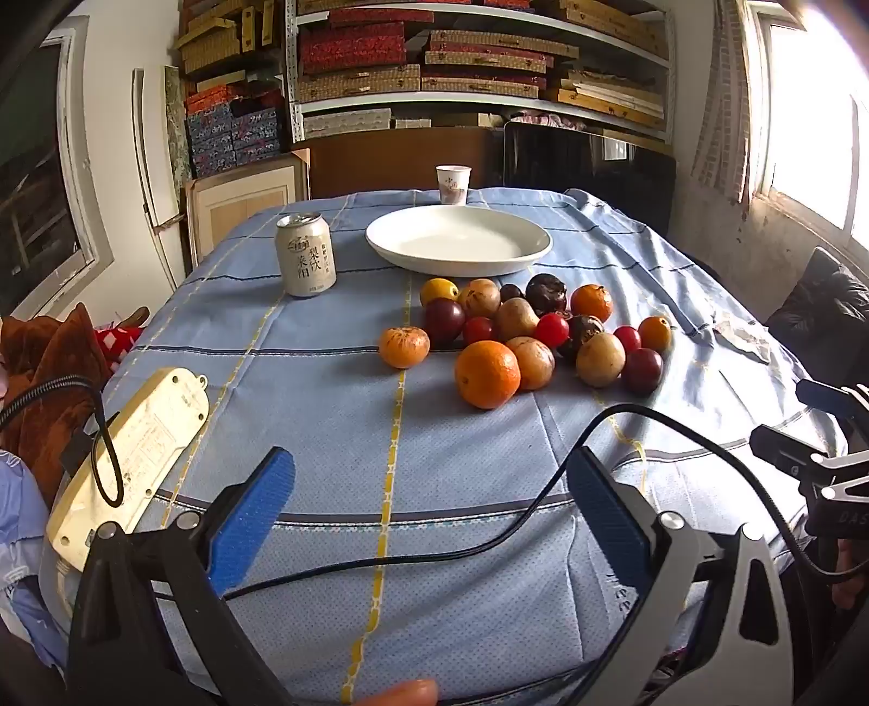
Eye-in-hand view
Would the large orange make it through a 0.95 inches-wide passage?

no

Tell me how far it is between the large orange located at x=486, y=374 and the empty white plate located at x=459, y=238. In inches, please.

Best guess: 13.2 inches.

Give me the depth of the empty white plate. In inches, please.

Its depth is about 19.4 inches.

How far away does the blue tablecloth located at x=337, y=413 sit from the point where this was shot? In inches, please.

Roughly 9.3 inches from the viewpoint.

